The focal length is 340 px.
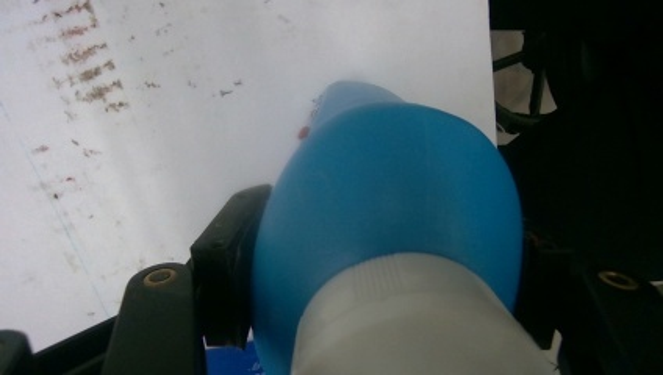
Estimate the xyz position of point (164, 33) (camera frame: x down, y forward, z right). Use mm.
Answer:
(-95, 207, -102)

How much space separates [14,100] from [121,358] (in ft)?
0.813

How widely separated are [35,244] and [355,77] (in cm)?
25.5

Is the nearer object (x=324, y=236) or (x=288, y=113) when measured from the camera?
(x=324, y=236)

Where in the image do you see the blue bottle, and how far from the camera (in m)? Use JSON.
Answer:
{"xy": [391, 194], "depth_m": 0.064}

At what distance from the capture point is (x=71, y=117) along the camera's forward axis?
0.218 metres

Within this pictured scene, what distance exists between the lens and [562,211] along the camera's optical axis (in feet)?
1.156

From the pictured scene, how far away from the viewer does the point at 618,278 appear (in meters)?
0.068

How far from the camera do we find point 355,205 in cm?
6.5

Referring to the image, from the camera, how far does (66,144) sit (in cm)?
22.2

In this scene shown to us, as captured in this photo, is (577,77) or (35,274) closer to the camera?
(35,274)

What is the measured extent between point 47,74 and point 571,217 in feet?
1.509

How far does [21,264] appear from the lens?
0.805 feet

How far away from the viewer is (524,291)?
0.258 ft

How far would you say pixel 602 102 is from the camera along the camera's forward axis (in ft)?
1.192

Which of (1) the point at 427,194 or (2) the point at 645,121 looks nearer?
(1) the point at 427,194

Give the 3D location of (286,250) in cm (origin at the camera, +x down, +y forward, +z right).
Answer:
(1.3, 7.0, -0.9)
